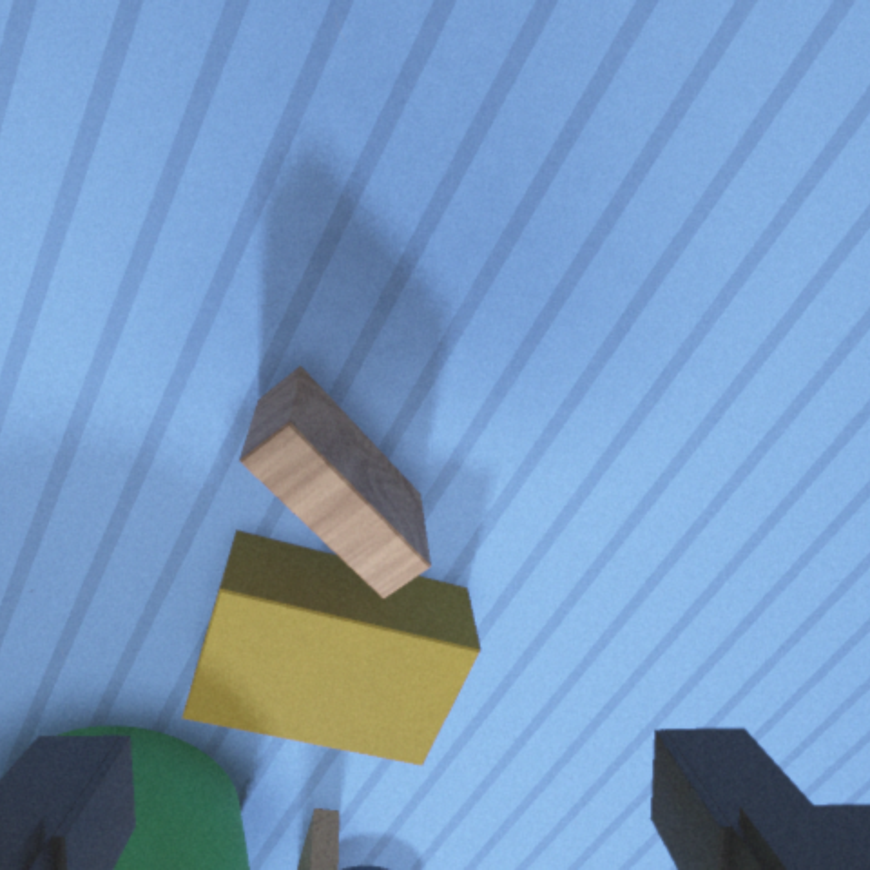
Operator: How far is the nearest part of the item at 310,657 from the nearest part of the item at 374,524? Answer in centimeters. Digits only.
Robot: 1.9
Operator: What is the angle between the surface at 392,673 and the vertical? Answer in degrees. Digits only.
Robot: 90
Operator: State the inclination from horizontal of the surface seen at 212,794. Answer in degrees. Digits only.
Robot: 74
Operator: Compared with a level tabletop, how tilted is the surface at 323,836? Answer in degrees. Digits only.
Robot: 89
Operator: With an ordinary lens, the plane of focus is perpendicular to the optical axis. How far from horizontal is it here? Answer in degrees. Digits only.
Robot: 27
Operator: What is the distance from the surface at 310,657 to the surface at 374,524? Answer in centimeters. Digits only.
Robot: 6.6
